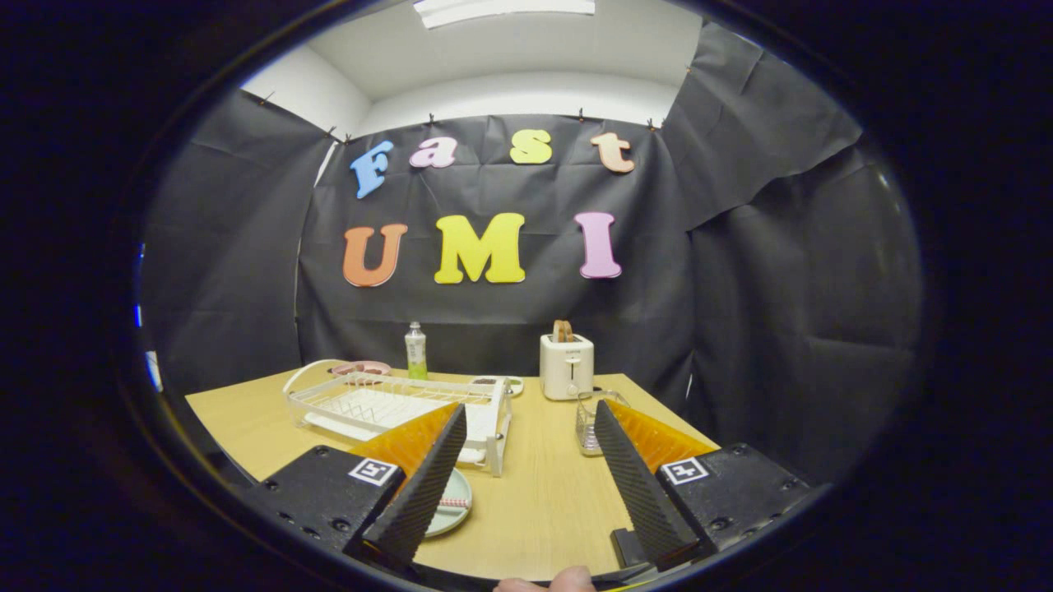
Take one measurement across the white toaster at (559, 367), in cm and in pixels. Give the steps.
Real span ≈ 13.4 cm
Endpoints: (540, 367), (593, 367)
Span in the image = 593 - 540 = 53 px
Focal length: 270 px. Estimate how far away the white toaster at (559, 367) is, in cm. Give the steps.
Distance = focal length × real span / span in the image = 270 × 13.4 / 53 = 68.3 cm
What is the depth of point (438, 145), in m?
0.992
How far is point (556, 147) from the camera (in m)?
1.044
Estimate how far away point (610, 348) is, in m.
0.995
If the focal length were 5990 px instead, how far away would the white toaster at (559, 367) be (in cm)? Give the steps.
Distance = focal length × real span / span in the image = 5990 × 13.4 / 53 = 1514.5 cm
